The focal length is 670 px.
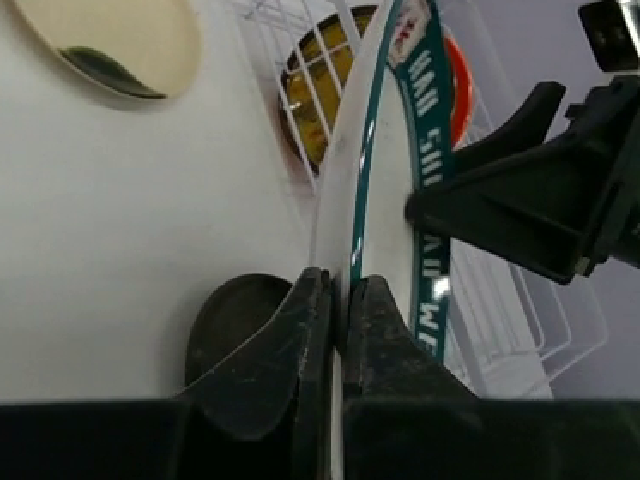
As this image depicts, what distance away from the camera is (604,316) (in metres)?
0.81

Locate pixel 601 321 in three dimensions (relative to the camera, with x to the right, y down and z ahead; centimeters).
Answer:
(34.8, 10.1, 80.9)

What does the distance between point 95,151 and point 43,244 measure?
0.240 ft

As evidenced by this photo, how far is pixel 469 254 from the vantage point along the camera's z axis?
0.76 metres

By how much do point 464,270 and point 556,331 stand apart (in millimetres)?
205

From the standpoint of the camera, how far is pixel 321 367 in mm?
92

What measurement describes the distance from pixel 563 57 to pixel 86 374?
2.423 feet

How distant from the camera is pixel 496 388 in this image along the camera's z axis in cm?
68.8

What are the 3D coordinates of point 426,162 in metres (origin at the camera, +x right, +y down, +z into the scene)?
(0.046, -0.033, 0.283)

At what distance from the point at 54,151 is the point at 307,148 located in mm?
217

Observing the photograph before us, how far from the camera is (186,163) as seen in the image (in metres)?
0.46

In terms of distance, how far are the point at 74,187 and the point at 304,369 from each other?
0.33m

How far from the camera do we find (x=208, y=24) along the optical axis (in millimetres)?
541

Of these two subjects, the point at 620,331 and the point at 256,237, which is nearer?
the point at 256,237

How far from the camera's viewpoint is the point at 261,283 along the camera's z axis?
0.46 m

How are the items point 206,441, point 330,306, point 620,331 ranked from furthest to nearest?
point 620,331 > point 330,306 > point 206,441

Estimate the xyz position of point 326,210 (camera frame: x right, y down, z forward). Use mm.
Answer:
(2, -7, 153)

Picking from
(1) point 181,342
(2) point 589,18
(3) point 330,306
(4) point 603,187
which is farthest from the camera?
(1) point 181,342

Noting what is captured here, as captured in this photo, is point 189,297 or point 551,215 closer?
point 551,215

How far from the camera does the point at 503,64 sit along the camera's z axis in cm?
91.3

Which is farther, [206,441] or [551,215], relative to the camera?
[551,215]

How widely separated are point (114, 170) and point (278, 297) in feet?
0.45

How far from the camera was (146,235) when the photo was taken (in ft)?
1.36
